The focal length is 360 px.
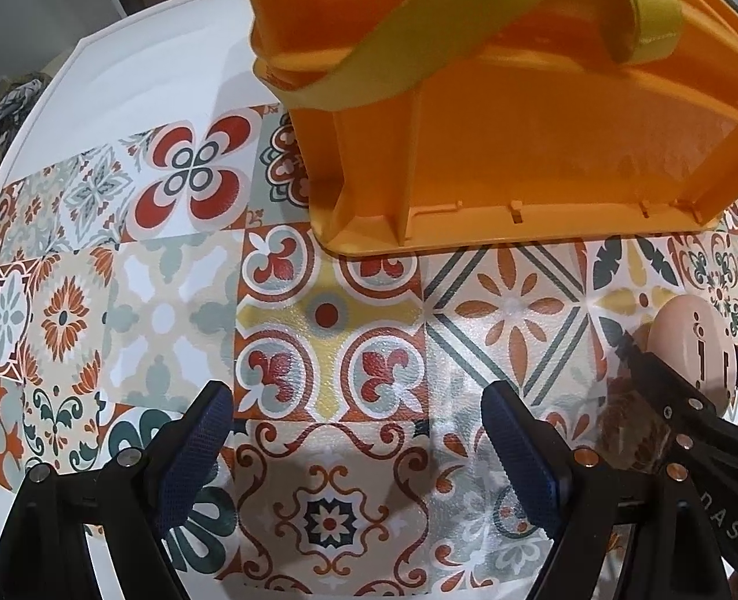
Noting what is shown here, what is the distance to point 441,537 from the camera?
138 millimetres

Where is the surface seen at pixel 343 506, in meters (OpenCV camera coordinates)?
(-0.011, 0.095, 0.144)

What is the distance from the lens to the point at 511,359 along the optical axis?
6.31 inches

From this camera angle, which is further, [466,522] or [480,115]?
[466,522]

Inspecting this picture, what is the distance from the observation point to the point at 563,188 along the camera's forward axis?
0.150m

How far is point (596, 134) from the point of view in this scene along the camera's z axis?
4.03 inches

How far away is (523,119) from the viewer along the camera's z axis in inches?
3.73

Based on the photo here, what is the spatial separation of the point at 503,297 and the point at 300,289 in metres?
0.101

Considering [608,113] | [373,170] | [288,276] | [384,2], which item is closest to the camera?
[384,2]

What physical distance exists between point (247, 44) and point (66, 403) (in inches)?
12.32

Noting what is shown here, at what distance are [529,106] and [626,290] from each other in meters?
0.139

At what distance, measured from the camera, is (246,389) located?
0.160 m

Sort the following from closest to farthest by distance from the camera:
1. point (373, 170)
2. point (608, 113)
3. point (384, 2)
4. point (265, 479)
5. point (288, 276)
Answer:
point (384, 2) < point (608, 113) < point (373, 170) < point (265, 479) < point (288, 276)

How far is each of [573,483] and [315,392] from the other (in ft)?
0.388

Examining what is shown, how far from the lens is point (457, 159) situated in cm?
12.3

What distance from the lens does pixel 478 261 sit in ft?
0.573

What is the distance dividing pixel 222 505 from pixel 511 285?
18.1cm

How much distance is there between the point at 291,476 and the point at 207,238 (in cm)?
13.4

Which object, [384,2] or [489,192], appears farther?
[489,192]

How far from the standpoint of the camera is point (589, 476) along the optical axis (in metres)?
0.066

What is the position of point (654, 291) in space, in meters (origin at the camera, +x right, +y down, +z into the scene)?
(0.175, -0.004, 0.166)

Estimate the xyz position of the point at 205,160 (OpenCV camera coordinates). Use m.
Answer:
(-0.105, -0.090, 0.201)

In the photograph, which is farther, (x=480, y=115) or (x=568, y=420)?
(x=568, y=420)
